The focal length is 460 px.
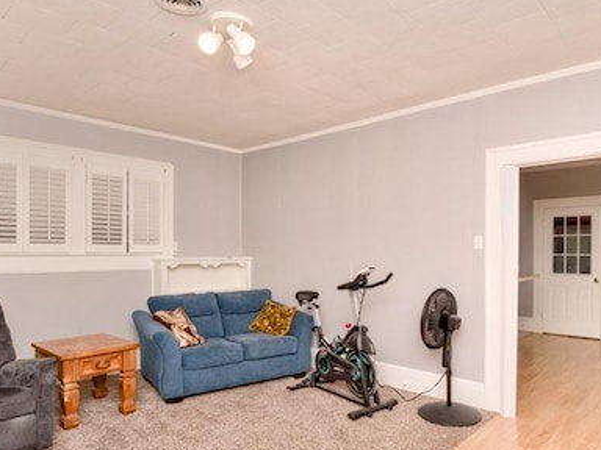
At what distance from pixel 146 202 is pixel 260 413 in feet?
8.55

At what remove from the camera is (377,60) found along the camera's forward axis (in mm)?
3075

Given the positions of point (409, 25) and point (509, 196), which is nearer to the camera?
point (409, 25)

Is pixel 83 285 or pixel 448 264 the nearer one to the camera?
pixel 448 264

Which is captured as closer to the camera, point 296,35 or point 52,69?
point 296,35

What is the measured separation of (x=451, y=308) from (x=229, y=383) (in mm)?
2047

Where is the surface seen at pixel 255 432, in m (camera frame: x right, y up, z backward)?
(-0.30, -1.44, -3.10)

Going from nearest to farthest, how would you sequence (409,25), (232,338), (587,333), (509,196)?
(409,25)
(509,196)
(232,338)
(587,333)

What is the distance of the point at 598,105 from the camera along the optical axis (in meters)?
2.95

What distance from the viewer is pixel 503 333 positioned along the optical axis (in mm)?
3387

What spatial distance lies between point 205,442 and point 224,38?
2.53 m

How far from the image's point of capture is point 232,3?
7.97ft

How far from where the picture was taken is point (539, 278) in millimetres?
6827

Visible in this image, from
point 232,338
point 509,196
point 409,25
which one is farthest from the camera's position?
point 232,338

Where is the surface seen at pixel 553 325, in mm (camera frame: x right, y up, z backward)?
(3857, -1540, -6573)

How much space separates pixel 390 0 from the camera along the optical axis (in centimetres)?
237

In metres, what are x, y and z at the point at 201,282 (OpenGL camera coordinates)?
(-1.13, -0.67, -5.31)

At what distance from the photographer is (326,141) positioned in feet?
15.8

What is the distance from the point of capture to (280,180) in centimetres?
529

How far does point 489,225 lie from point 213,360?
2.55m

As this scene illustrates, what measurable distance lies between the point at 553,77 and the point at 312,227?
263cm

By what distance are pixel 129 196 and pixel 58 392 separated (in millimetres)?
2090

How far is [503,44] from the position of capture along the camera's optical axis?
279 centimetres
